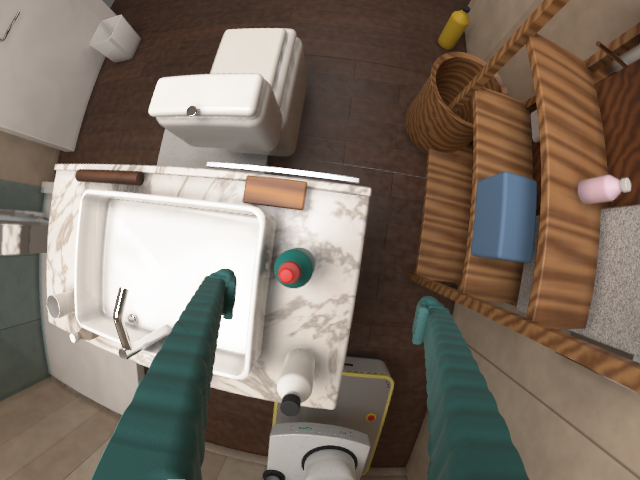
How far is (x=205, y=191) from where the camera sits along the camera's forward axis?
60.7cm

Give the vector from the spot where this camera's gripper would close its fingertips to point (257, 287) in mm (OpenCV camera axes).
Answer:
(-118, 16, 202)

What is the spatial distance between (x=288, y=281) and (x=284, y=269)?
0.018 metres

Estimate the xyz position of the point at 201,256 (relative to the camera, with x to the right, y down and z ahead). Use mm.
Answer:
(-264, 37, 599)

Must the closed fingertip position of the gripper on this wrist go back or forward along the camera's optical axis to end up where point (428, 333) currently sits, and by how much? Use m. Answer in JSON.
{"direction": "back", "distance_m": 0.075}

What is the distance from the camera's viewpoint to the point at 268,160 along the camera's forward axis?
4.610 feet

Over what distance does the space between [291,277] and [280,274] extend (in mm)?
16

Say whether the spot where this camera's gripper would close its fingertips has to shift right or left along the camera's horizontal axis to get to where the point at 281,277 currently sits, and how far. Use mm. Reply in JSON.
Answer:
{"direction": "left", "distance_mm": 61}

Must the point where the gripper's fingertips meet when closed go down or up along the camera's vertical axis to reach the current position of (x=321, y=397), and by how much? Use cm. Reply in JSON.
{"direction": "down", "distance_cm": 30.2}

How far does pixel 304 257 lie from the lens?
1.570ft

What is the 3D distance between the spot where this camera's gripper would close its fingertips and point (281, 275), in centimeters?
12.3

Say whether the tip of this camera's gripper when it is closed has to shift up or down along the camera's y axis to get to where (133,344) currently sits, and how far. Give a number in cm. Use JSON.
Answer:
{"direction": "down", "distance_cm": 13.7}

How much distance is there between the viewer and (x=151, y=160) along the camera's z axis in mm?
1422

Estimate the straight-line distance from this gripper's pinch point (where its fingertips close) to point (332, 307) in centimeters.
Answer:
31.6

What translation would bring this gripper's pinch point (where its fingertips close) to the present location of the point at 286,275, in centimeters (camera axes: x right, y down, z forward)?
(-5.3, -1.9, 10.6)

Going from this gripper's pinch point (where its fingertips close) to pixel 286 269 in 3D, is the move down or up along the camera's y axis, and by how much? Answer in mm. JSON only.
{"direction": "up", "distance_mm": 28}

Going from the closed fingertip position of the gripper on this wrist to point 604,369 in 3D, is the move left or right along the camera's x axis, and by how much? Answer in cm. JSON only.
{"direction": "right", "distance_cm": 40.8}

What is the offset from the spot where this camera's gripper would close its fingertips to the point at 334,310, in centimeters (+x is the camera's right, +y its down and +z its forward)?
(2.5, 8.2, 30.6)

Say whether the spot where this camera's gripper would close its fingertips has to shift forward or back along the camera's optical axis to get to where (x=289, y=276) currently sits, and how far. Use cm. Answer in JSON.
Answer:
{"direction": "forward", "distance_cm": 10.6}

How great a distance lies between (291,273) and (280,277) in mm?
17
